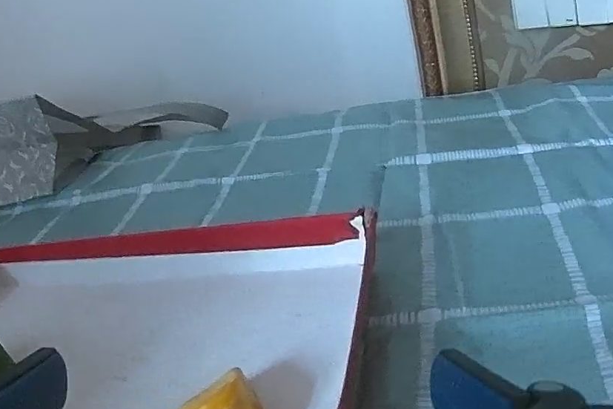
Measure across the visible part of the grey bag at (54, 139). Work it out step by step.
True size ~ 9.9 cm
Opposite edges: (49, 101), (61, 188)
Size in the image = sqrt((61 - 49)**2 + (188 - 101)**2) = 88 px
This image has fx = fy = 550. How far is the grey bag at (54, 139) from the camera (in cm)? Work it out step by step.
Depth = focal length * true size / size in the image = 550 * 9.9 / 88 = 61.9 cm
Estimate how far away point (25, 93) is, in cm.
91.6
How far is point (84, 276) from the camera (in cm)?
40.9
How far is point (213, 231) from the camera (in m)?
0.369
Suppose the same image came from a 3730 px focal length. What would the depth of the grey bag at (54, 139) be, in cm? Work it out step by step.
Depth = focal length * true size / size in the image = 3730 * 9.9 / 88 = 419.6 cm
